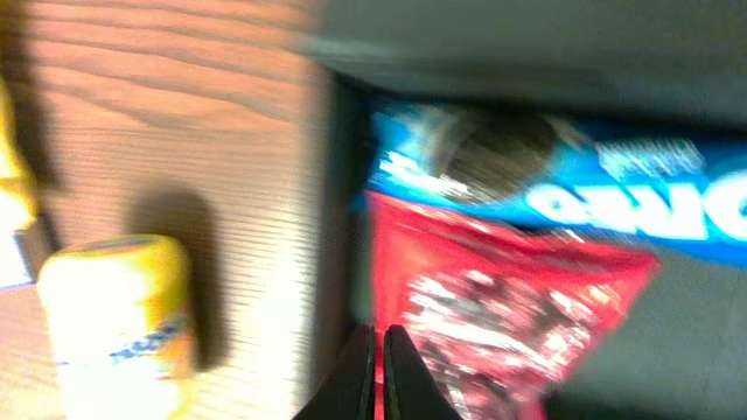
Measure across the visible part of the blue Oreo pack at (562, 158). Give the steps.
Physical size ≈ 3.9 cm
Edge pixels: (555, 226), (567, 117)
Apparent size = √((567 − 555)² + (226 − 117)²) = 110 px
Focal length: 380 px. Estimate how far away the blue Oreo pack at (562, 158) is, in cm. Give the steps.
Distance from the camera = focal length × physical size ÷ apparent size = 380 × 3.9 ÷ 110 = 13.5 cm
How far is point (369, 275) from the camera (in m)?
0.19
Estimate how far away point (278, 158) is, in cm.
19.2
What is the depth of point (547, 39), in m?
0.16
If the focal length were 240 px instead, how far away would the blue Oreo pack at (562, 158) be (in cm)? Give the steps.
Distance from the camera = focal length × physical size ÷ apparent size = 240 × 3.9 ÷ 110 = 8.5 cm
